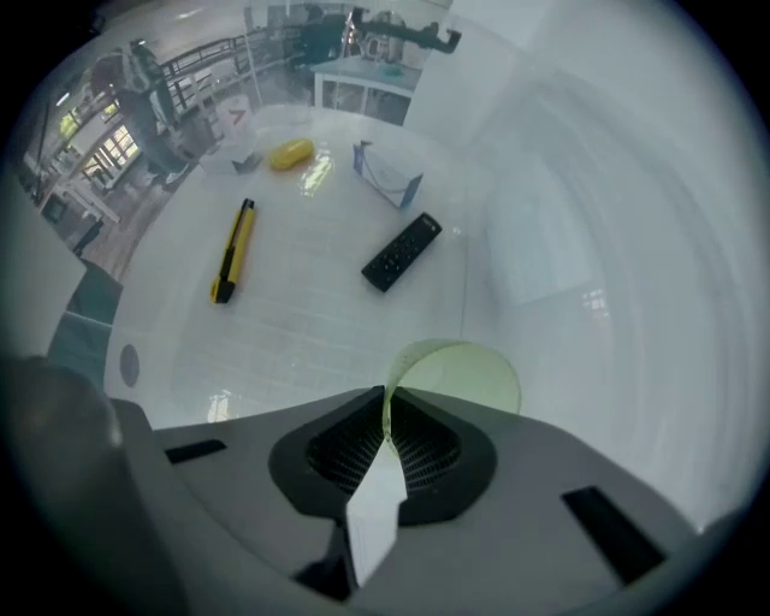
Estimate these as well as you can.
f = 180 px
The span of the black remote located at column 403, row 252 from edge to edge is 4.6 centimeters.
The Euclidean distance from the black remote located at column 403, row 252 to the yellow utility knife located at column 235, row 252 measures 25.5 centimeters.
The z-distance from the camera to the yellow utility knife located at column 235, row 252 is 22.0 centimeters.
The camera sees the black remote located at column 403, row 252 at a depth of 26.5 centimeters.
